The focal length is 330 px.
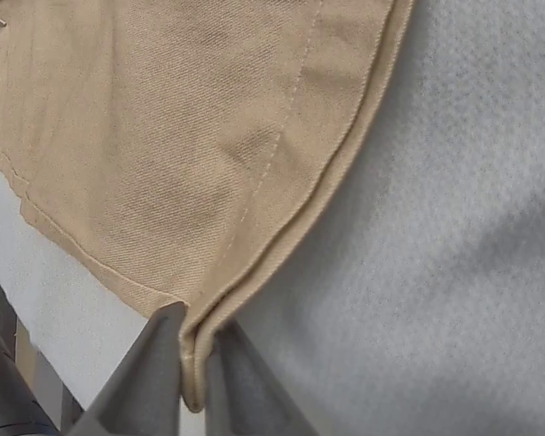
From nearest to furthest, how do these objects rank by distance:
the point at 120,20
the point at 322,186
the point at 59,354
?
the point at 322,186 < the point at 120,20 < the point at 59,354

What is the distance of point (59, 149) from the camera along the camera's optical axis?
12.9cm

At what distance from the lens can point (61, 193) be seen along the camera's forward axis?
126 millimetres

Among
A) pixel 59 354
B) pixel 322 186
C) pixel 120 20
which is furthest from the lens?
pixel 59 354

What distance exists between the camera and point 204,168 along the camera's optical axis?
91mm

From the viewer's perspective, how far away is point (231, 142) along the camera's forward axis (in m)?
0.086

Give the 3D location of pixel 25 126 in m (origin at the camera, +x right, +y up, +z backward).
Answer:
(-0.142, 0.048, -0.152)

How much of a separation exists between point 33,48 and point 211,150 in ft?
0.535

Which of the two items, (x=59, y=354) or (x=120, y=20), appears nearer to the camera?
(x=120, y=20)

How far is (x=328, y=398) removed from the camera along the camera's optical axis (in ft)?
0.278

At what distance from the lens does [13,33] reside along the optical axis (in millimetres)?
170

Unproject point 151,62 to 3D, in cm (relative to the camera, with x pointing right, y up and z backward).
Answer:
(-3.8, 4.9, -9.3)

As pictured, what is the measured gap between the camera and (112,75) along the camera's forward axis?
106 millimetres

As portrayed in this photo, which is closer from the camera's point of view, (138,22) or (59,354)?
(138,22)

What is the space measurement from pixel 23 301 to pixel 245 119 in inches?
7.61

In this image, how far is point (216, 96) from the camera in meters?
0.086

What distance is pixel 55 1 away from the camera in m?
0.133

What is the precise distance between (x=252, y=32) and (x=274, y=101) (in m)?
0.020

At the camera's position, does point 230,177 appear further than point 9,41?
No

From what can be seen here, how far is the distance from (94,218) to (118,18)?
3.11 inches

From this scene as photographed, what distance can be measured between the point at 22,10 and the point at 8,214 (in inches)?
5.98

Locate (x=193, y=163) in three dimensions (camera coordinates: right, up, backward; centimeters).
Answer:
(-2.2, 1.5, -9.2)

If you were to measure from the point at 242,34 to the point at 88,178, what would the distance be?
8.2 centimetres
